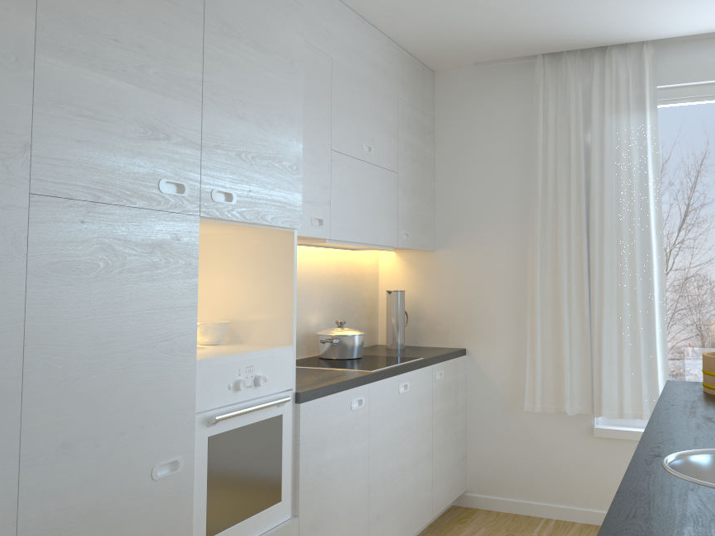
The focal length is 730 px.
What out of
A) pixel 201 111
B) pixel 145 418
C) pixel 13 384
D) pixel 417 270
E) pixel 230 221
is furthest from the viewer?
pixel 417 270

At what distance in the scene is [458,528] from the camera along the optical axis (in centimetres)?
409

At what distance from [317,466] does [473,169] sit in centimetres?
233

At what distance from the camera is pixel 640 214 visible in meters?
4.05

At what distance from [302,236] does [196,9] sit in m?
1.19

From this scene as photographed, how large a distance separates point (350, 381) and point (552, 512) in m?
1.90

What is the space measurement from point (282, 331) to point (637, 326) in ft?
7.20

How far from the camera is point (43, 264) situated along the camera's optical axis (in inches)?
66.0

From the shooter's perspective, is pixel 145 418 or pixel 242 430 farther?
pixel 242 430

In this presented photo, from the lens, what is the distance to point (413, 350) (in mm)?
4343

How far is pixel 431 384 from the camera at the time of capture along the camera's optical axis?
396 cm

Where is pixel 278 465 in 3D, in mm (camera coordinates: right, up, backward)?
(-278, -693, -2613)

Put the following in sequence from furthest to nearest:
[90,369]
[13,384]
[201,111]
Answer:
[201,111] → [90,369] → [13,384]

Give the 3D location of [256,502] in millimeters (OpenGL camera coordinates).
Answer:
(-338, -781, -2488)

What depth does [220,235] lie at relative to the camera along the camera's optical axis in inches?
112

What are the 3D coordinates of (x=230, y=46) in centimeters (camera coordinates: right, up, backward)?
(-41, 71, -231)

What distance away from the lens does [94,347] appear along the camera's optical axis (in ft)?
5.96

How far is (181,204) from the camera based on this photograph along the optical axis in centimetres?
210

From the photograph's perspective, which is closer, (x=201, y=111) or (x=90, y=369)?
(x=90, y=369)

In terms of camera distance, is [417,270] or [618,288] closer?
[618,288]

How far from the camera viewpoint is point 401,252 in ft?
15.4

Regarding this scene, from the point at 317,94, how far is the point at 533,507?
8.85 ft

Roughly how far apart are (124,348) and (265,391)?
723 mm
